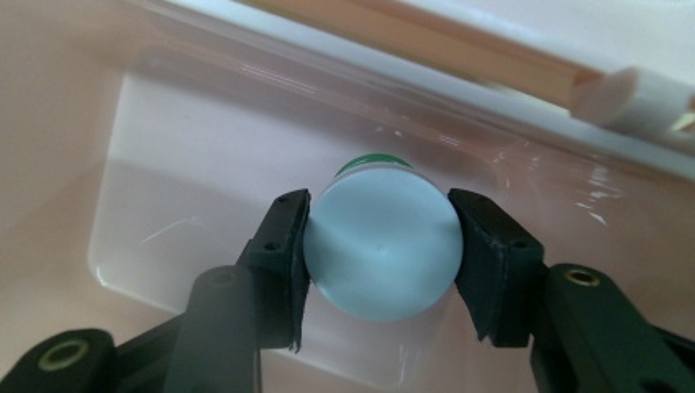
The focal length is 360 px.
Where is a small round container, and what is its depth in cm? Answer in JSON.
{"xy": [382, 233], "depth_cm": 8.7}
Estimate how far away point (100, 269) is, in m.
0.21
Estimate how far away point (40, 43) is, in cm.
14.8
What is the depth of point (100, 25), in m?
0.17
